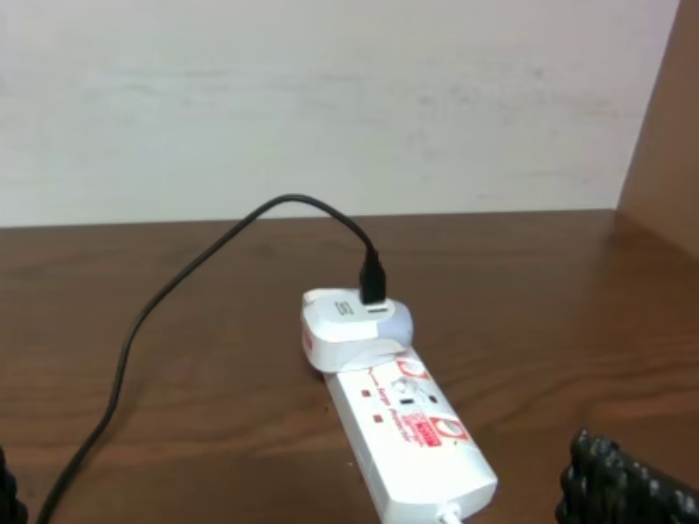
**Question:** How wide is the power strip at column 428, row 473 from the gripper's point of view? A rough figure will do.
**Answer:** 7 cm

